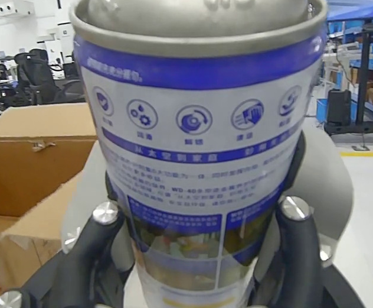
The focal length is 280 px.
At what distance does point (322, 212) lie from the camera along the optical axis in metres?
0.089

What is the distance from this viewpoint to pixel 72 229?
0.090 meters

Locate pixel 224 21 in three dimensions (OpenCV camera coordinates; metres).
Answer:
(0.007, -0.026, 0.054)

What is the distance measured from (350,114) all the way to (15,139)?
8.768 feet

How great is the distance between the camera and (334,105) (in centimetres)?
245.1

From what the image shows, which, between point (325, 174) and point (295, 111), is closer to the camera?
point (295, 111)

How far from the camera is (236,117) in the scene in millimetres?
61

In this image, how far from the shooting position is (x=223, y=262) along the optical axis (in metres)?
0.092

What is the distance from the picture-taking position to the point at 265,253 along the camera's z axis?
0.093 m

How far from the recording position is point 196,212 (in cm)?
7.7

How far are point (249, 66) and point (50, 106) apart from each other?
584mm

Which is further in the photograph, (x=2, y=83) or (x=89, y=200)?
(x=2, y=83)

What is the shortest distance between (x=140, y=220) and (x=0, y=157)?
497 mm

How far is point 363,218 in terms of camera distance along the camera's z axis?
1510 mm

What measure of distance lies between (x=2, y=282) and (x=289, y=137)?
0.886ft

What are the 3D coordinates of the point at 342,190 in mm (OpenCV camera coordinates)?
(50, 12, 90)

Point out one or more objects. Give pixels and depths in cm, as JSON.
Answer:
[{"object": "spray can", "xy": [201, 127], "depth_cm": 6.1}]

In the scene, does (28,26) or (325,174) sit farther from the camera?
(28,26)
